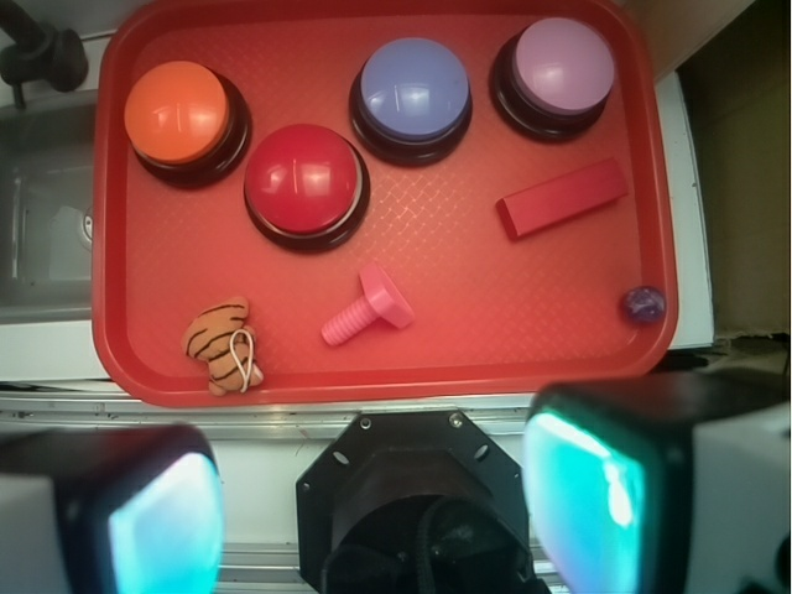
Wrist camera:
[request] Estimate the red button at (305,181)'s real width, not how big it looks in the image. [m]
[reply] 0.079 m
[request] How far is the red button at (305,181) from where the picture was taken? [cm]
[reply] 25.8 cm
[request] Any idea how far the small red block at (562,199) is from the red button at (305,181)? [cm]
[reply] 17.6 cm
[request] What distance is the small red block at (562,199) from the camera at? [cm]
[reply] 28.0 cm
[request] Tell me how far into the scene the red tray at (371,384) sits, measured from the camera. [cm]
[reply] 28.0 cm
